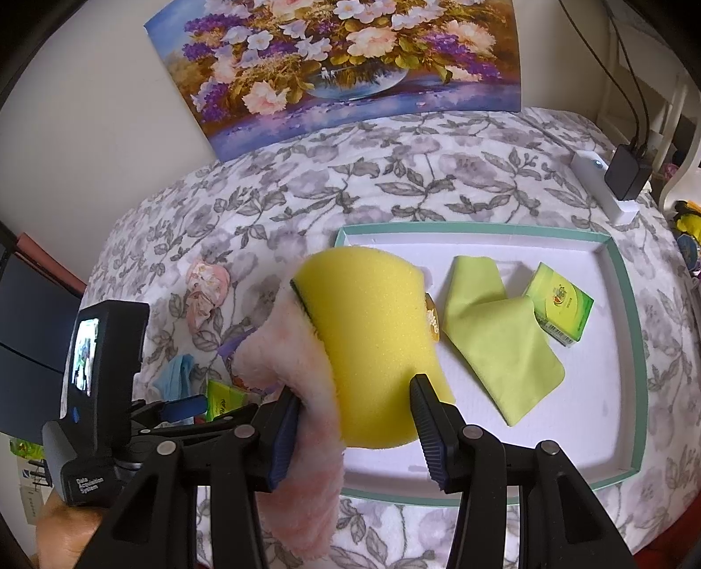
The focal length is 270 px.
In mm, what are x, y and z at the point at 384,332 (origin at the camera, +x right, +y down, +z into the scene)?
(15, 21, 115)

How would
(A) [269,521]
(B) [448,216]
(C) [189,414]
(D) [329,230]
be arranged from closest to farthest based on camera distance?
1. (A) [269,521]
2. (C) [189,414]
3. (B) [448,216]
4. (D) [329,230]

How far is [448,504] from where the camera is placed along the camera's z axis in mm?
134

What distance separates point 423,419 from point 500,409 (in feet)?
0.45

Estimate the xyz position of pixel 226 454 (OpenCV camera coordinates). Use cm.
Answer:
(-3.5, 4.7, 5.9)

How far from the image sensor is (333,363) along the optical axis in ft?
0.36

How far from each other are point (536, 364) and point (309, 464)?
0.608 ft

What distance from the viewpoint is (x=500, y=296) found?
8.49 inches

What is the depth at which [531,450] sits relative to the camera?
6.0cm

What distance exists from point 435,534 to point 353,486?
0.08 meters

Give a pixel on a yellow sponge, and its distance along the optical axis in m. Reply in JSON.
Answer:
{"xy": [372, 345], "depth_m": 0.111}

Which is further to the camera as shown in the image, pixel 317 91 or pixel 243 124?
pixel 243 124

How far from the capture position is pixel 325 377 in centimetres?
10.5

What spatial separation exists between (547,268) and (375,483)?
23.2 centimetres

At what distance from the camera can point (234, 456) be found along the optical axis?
2.33 inches

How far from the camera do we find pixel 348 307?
117 millimetres

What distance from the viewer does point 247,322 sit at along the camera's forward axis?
0.28 metres

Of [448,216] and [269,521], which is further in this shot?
[448,216]
